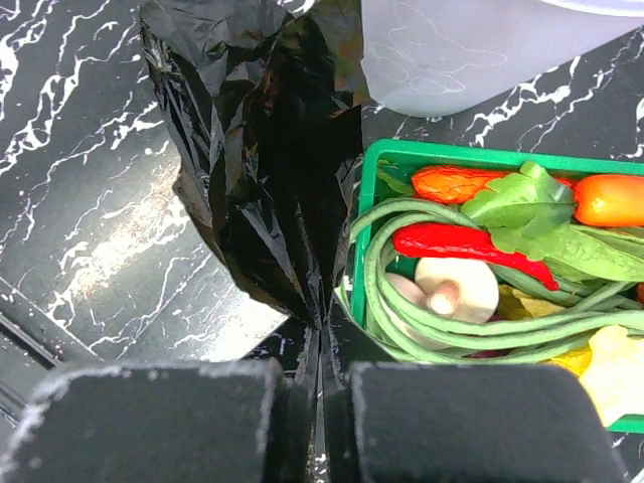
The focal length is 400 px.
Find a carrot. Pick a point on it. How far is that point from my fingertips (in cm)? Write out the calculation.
Where the fingertips would meet: at (321, 297), depth ≈ 14.9 cm
Carrot: at (609, 198), depth ≈ 32.9 cm
Ahead = object depth - fingertip depth = 32.9 - 14.9 = 18.0 cm
Right of the fingertips ≈ 24.1 cm
Down from the fingertips ≈ -5.9 cm
Total distance = √(ahead² + right² + down²) = √(18.0² + 24.1² + (-5.9)²) = 30.7 cm
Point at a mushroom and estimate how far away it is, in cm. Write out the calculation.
Location: (459, 286)
Edges: (420, 286), (498, 292)
Apparent span = √((498 - 420)² + (292 - 286)²) = 78 px
Physical span ≈ 7.1 cm
Distance from the camera = focal length × physical span / apparent span = 400 × 7.1 / 78 = 36.4 cm
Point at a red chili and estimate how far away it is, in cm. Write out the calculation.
Location: (437, 240)
Edges: (396, 232), (548, 267)
Apparent span = √((548 - 396)² + (267 - 232)²) = 156 px
Physical span ≈ 13.7 cm
Distance from the camera = focal length × physical span / apparent span = 400 × 13.7 / 156 = 35.1 cm
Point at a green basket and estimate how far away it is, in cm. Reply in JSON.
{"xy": [406, 156], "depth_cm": 34.6}
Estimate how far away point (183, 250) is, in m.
0.398
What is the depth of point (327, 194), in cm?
11.5
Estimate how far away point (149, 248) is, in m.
0.397
